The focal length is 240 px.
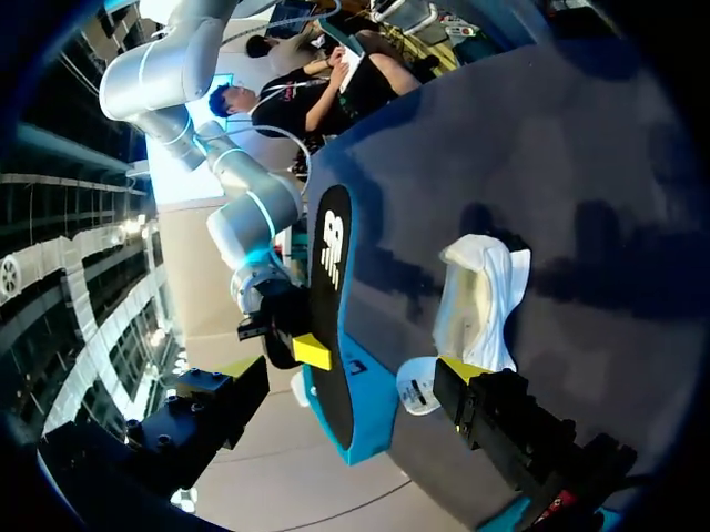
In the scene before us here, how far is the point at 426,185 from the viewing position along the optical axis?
38.8 centimetres

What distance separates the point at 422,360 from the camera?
0.259m

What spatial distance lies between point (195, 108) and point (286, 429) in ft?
8.908

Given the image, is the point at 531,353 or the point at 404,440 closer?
the point at 531,353

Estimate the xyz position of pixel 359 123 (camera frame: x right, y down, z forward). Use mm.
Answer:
(20, -404, 551)

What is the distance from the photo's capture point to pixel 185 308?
80.48 inches

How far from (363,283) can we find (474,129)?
0.458 metres

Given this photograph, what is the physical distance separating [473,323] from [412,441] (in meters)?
0.396

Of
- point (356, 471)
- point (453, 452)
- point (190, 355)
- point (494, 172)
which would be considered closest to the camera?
point (494, 172)

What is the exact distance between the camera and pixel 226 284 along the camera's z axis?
2.190 m

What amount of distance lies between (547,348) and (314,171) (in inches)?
36.79

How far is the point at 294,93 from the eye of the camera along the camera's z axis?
1.018 m

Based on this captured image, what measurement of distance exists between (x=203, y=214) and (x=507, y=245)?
227.8 centimetres

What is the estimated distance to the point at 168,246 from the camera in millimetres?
1737

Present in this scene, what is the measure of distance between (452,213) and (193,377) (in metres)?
0.382

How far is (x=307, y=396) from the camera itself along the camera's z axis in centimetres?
80.2

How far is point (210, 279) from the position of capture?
2083 mm

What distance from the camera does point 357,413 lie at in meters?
0.461

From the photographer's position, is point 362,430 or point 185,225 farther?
point 185,225

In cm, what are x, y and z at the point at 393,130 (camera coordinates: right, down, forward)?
(8.8, -30.7, 43.9)

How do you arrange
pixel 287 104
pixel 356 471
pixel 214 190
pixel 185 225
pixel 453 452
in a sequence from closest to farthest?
1. pixel 453 452
2. pixel 287 104
3. pixel 356 471
4. pixel 214 190
5. pixel 185 225

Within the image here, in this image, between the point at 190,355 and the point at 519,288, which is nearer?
the point at 519,288

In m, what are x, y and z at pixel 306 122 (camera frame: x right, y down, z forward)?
(-0.247, -0.799, 1.059)
